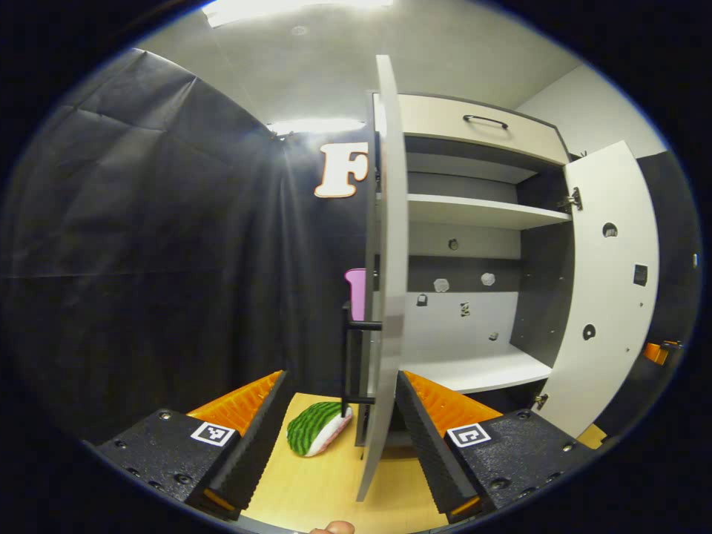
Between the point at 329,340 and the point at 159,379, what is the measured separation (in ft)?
2.42

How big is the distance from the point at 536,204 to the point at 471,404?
28.37 inches

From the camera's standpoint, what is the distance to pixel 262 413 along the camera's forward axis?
0.282ft

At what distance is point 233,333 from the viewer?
69.3 centimetres

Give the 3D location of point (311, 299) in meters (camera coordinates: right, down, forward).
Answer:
(-0.189, 0.158, 0.997)

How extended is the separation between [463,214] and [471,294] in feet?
1.04

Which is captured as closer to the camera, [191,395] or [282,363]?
[191,395]

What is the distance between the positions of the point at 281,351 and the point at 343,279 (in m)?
0.47

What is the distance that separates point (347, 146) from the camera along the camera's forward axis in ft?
3.21

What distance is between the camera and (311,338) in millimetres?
1003

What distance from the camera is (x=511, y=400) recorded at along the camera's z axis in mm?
522

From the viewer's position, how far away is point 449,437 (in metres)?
0.06

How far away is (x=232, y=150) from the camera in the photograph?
0.62 m

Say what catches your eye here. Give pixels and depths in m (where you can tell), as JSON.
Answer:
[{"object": "green watermelon-slice toy", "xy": [316, 429], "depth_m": 0.508}, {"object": "black bar handle", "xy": [345, 356]}, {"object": "yellow table", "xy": [316, 489]}, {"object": "white shoe cabinet", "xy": [475, 211], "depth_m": 0.472}]

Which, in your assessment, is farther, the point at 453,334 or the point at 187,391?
the point at 453,334

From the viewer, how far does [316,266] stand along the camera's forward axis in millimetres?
994

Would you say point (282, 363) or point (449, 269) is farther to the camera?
point (282, 363)

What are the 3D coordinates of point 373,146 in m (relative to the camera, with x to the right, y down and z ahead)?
(0.035, -0.261, 0.399)
